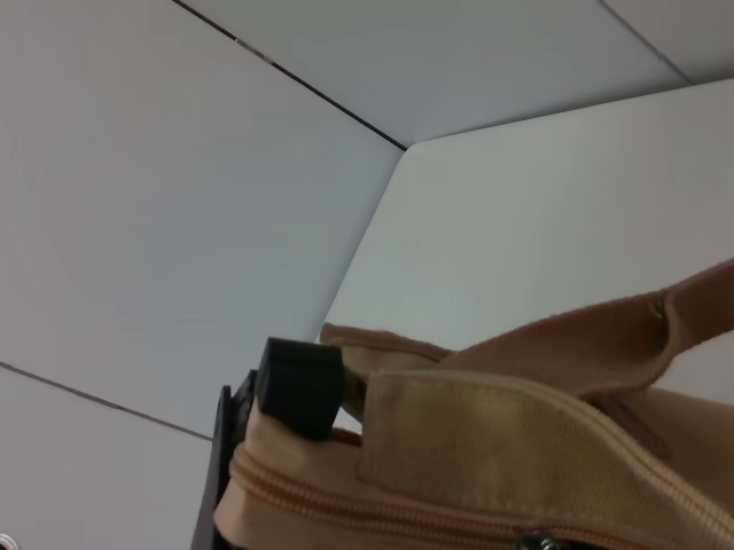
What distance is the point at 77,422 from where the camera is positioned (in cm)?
70.4

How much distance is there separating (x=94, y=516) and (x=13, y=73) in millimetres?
445

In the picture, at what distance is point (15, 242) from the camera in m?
0.666

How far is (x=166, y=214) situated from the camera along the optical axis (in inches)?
28.42

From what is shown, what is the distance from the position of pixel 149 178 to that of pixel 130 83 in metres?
0.094

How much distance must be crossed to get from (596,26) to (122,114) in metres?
0.459

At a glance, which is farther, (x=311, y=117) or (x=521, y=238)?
(x=311, y=117)

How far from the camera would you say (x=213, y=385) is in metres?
0.761

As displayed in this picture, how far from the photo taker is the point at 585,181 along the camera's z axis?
1.687 feet

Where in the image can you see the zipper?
[377, 508]

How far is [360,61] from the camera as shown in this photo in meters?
0.655

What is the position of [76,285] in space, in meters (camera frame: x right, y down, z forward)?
(-0.295, 0.009, 0.692)

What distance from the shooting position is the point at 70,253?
0.687 m

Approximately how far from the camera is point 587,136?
53.6 cm

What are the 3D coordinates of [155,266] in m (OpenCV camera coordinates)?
(-0.227, -0.011, 0.722)

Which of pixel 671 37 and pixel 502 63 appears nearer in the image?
pixel 671 37

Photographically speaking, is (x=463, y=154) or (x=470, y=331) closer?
(x=470, y=331)

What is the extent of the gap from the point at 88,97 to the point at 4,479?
0.382 meters
